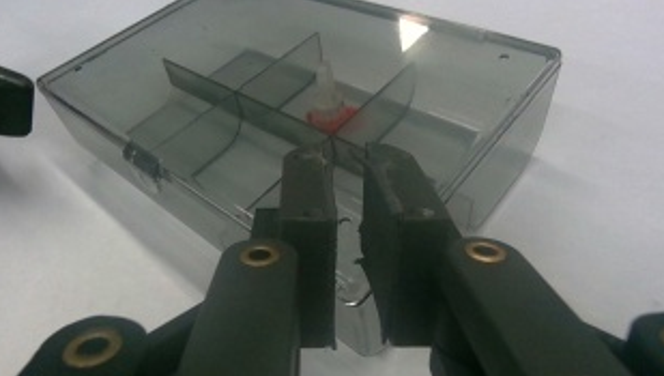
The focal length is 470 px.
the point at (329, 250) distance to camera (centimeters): 7.7
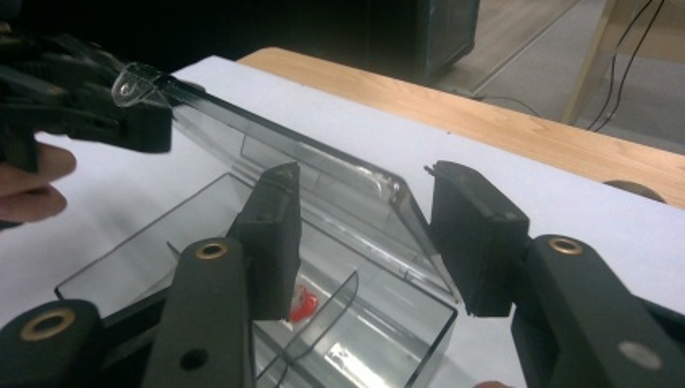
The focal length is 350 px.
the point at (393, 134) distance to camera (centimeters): 34.4
